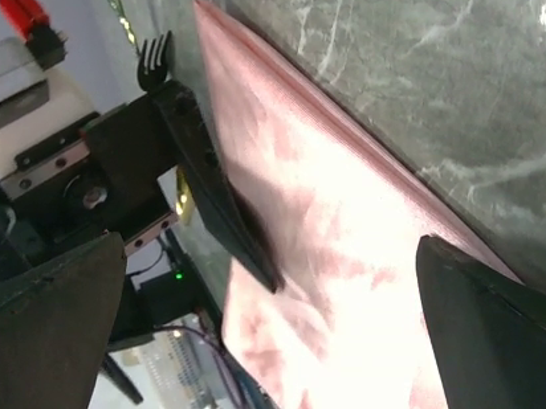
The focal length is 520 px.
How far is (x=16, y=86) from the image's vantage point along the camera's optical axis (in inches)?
8.85

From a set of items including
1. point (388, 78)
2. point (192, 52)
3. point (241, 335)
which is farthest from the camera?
point (241, 335)

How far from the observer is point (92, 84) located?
77.7 centimetres

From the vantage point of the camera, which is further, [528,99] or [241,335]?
[241,335]

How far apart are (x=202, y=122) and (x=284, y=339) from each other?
0.141 meters

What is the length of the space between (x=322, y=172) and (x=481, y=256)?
0.245 feet

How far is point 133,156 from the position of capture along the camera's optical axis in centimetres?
29.2

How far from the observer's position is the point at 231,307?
14.82 inches

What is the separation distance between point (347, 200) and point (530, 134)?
0.083 m

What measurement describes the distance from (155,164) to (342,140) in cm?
16.5

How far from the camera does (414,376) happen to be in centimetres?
18.8

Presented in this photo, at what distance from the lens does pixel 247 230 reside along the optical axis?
0.295 m

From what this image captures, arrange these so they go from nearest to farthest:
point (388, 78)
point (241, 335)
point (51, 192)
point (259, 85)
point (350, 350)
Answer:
point (388, 78) < point (259, 85) < point (350, 350) < point (51, 192) < point (241, 335)

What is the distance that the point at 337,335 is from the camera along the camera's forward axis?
0.804ft

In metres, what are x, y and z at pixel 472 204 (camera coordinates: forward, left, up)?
(0.127, -0.049, 0.000)

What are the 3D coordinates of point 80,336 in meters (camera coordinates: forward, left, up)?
(0.123, 0.045, -0.031)

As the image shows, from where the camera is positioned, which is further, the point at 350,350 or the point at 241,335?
the point at 241,335

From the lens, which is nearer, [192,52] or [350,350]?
[350,350]

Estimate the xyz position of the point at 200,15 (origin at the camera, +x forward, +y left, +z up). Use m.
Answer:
(0.242, 0.034, 0.089)

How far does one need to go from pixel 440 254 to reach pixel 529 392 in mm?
51

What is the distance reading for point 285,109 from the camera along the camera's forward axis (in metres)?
0.197

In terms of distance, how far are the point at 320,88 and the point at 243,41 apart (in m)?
0.051

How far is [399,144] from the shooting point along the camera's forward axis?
14.7 centimetres
